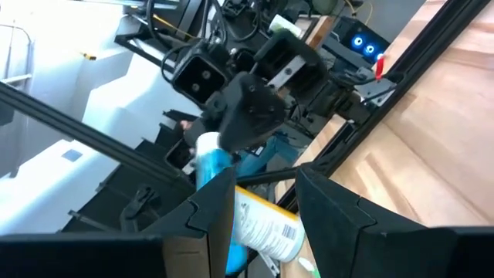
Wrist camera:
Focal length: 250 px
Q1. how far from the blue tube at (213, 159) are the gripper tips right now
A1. It measures 0.063 meters.

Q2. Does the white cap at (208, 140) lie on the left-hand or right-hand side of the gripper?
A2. Going by the photo, left.

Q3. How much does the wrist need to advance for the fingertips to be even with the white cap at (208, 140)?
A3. 0.071 meters from the fingertips.

